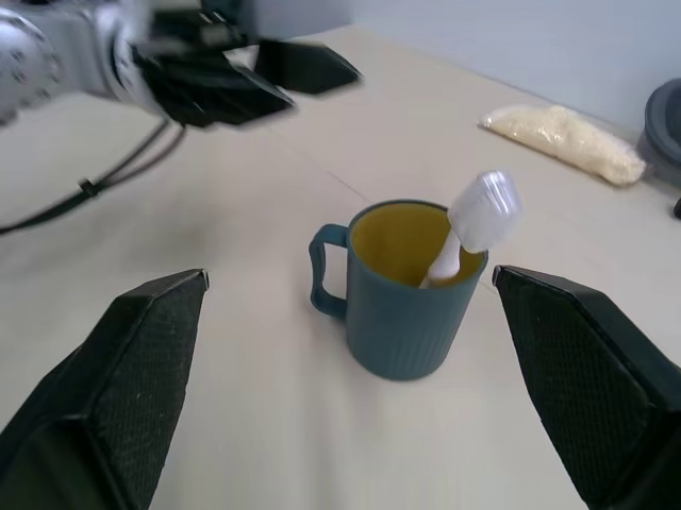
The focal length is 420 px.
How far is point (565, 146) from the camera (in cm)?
49.4
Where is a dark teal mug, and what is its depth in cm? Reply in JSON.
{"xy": [402, 324], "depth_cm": 23.3}
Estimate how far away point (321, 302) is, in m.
0.30
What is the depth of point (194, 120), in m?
0.24
